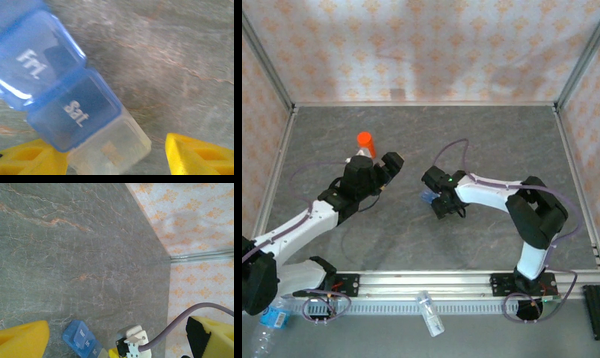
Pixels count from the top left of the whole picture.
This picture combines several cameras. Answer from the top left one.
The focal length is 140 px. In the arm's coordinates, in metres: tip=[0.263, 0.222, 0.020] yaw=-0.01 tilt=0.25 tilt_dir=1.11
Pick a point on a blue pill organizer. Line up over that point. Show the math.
Blue pill organizer: pixel (62, 91)
Spot straight below the gripper: (118, 135)
Error right in the image ≈ -0.028 m
Error up in the image ≈ 0.039 m
Image right, in the arm's axes = (cos(yaw), sin(yaw)) = (cos(-0.01), sin(-0.01)) = (1.000, -0.010)
Image up, in the arm's axes = (-sin(yaw), cos(yaw)) = (0.010, 1.000)
Move = error right × image right + error up × image up = -0.028 × (1.000, -0.010) + 0.039 × (0.010, 1.000) = (-0.028, 0.039) m
New position = tip + move = (0.263, 0.222) + (-0.028, 0.039) = (0.235, 0.261) m
Distance to move = √((-0.028)² + 0.039²) = 0.048 m
Lined up before moving (within 0.02 m)? 0.048 ≥ 0.02, so no
